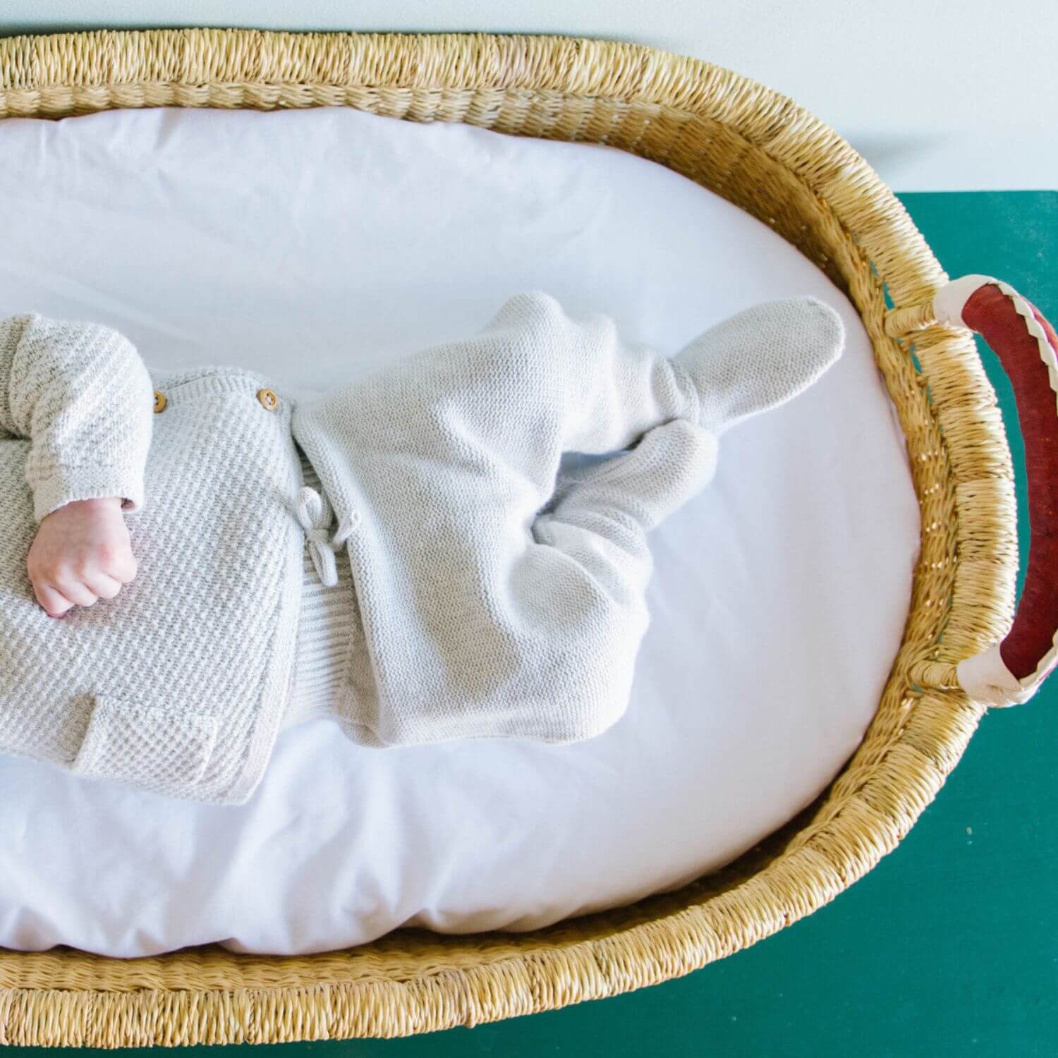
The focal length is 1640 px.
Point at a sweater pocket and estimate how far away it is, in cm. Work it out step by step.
Location: (146, 746)
Endpoints: (84, 738), (211, 753)
Apparent span = √((211 - 84)² + (753 - 738)²) = 128 px
Physical span ≈ 5.4 cm
Distance from the camera = focal length × physical span / apparent span = 1640 × 5.4 / 128 = 69.2 cm
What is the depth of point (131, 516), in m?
0.70
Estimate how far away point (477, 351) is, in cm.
74.8
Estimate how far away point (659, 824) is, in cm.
80.5
